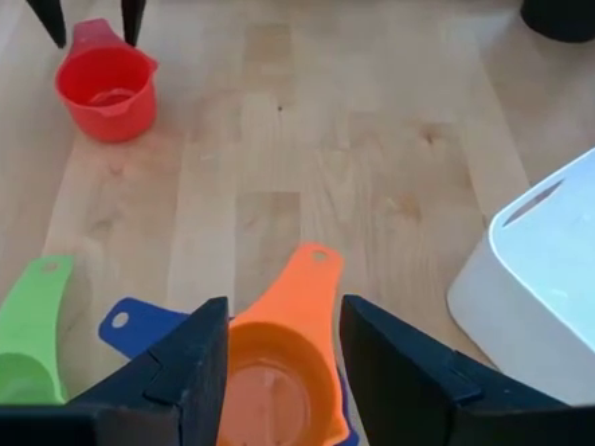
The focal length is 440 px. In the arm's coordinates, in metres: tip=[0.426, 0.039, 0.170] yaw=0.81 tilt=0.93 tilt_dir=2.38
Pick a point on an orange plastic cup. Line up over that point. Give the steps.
Orange plastic cup: pixel (273, 396)
Where the gripper would land: (267, 438)
Error right in the picture ≈ 0.004 m
Error up in the picture ≈ 0.022 m
Picture right, in the arm's axes = (cos(yaw), sin(yaw)) = (cos(0.81), sin(0.81)) = (0.689, 0.724)
Picture up, in the arm's axes = (-sin(yaw), cos(yaw)) = (-0.724, 0.689)
Move = error right · picture right + error up · picture up = 0.004 · (0.689, 0.724) + 0.022 · (-0.724, 0.689) = (-0.013, 0.018) m
New position = tip + move = (0.426, 0.039) + (-0.013, 0.018) = (0.413, 0.057) m
Length of the move = √((-0.013)² + 0.018²) = 0.022 m
Lined up before the move (within 0.02 m)? 0.022 ≥ 0.02, so no
